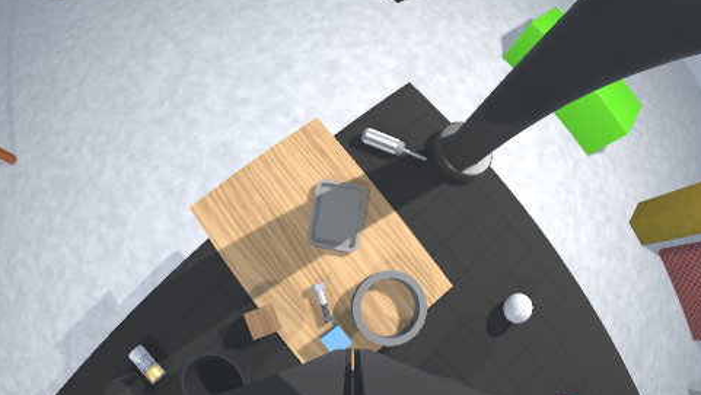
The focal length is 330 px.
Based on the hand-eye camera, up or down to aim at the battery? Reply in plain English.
Go down to aim at the battery.

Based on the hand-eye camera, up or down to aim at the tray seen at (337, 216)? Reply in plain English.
Go up to aim at the tray.

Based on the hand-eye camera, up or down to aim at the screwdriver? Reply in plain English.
Go up to aim at the screwdriver.

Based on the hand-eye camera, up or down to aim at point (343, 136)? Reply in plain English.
Go up to aim at point (343, 136).

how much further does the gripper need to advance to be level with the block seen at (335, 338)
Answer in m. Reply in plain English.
I'd say 0.265 m.

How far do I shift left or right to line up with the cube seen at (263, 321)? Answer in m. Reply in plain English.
0.106 m to the left to line up with the cube seen at (263, 321).

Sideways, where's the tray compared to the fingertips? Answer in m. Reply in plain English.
Probably 0.020 m to the left.

